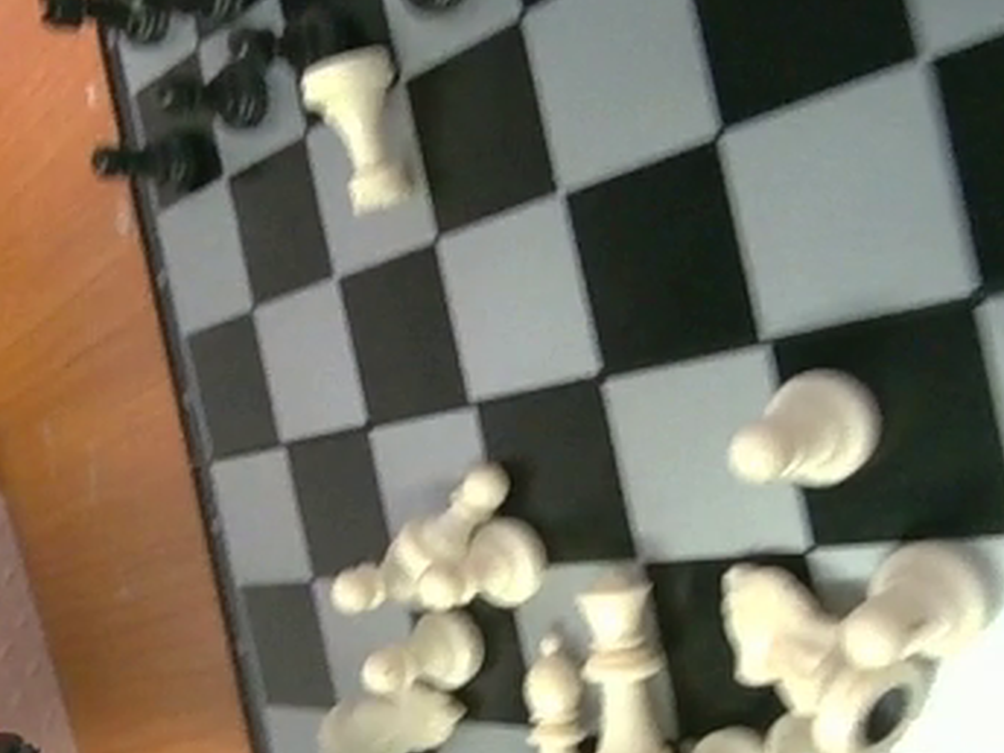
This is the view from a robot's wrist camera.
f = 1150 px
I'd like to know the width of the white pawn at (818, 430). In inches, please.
0.6 in.

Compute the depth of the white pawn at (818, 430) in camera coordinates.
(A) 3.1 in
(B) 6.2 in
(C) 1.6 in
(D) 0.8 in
B

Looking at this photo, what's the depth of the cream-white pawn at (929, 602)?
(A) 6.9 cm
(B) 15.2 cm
B

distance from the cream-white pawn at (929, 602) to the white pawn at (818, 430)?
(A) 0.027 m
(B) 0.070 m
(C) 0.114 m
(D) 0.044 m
A

